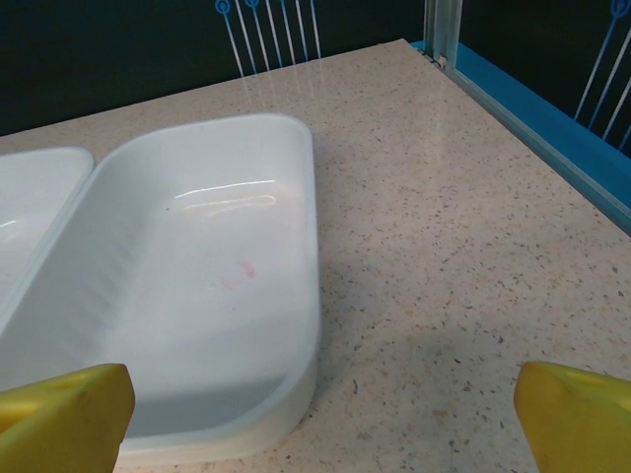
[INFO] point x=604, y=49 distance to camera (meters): 0.31
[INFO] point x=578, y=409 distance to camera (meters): 0.07
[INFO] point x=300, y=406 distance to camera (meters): 0.17
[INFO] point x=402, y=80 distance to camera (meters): 0.45
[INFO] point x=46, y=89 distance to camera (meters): 0.49
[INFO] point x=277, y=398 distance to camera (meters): 0.15
